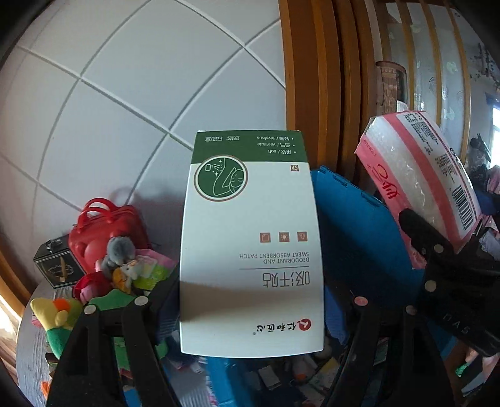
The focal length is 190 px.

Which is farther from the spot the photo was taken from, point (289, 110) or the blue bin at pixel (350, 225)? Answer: Point (289, 110).
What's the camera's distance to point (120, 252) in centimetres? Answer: 45.9 cm.
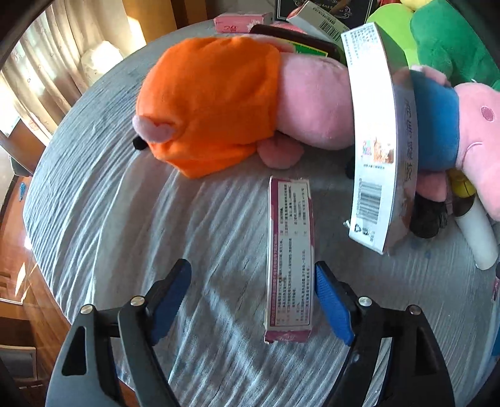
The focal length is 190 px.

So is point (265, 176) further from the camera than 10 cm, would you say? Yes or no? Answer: Yes.
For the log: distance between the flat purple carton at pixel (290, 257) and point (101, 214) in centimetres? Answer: 18.1 cm.
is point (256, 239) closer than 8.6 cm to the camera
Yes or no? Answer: No.
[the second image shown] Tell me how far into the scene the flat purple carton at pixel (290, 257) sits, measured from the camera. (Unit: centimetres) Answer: 10.4 cm.
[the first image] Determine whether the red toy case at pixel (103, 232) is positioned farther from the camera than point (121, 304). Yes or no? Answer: Yes.
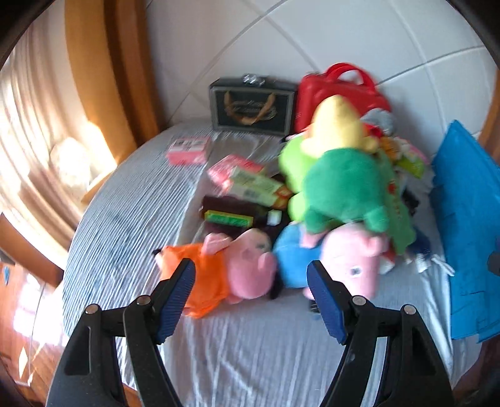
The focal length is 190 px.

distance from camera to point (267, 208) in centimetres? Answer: 38.2 cm.
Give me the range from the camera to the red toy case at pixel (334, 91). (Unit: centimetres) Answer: 42.8 cm.
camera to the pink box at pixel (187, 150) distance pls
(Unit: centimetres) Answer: 50.6 cm.
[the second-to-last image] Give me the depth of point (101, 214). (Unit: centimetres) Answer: 15.3 cm.
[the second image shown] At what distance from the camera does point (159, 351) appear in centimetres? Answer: 11.1 cm.
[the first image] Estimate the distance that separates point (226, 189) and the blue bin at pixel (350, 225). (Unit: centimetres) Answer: 49.4 cm.
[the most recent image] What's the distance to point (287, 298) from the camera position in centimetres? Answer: 31.5 cm.
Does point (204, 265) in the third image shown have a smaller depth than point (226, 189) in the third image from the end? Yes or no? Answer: No.
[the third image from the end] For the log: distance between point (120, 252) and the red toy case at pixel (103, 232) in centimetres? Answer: 12.9 cm.
